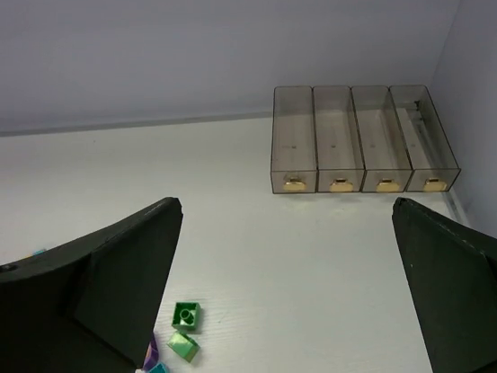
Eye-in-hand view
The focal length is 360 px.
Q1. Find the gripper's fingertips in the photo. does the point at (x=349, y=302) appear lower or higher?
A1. lower

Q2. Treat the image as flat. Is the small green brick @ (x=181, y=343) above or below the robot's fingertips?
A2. below

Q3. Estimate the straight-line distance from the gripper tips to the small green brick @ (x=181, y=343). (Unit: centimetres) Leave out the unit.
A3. 40.9

